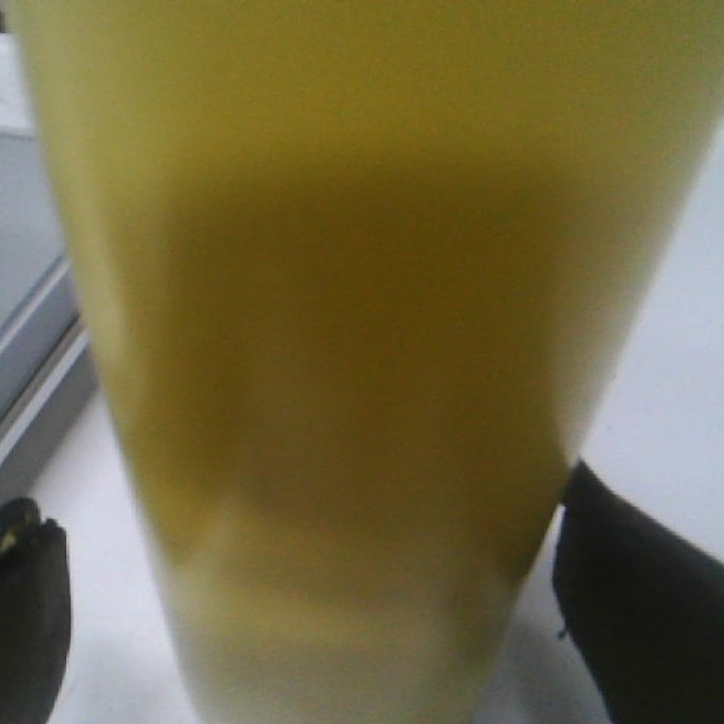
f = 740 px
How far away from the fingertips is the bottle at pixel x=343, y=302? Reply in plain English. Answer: The Euclidean distance from the gripper fingertips to the bottle at pixel x=343, y=302 is 2.5 in.
